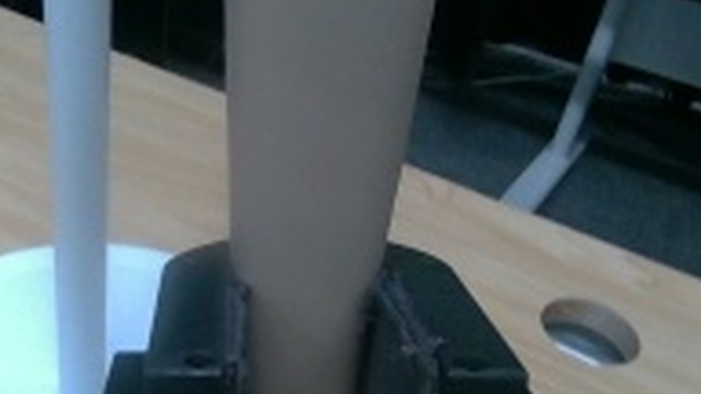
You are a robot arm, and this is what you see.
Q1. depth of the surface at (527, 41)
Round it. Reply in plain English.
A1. I'd estimate 2.3 m.

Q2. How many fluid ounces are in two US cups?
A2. 16 fluid ounces

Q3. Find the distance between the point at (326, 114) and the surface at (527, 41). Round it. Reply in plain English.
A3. It's about 2.3 m.

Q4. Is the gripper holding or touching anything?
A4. Yes, it seems to be holding a smooth, grey-brown object that narrows toward the bottom.

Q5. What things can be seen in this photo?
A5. A black gripper, a wide grey-brown tapered object, a pale upright rod, something white and rounded, a wooden desk with a hole in it, and a pale metal leg over a dark floor.

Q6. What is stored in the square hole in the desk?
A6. The hole is round, not square, and looks empty.

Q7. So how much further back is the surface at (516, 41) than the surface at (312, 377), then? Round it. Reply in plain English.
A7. It's 2.2 m farther away.

